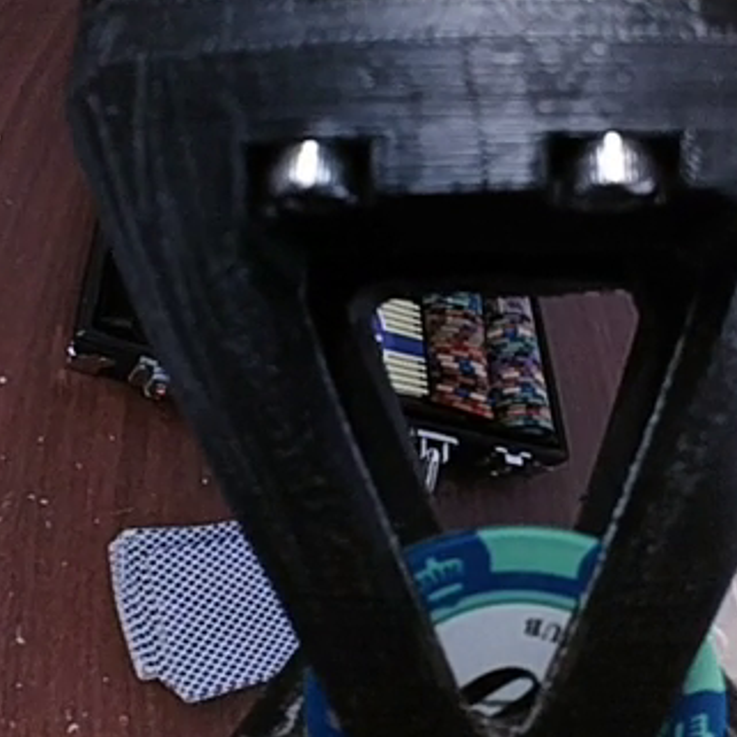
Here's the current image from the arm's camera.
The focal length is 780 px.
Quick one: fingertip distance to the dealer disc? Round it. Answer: It's 4 centimeters.
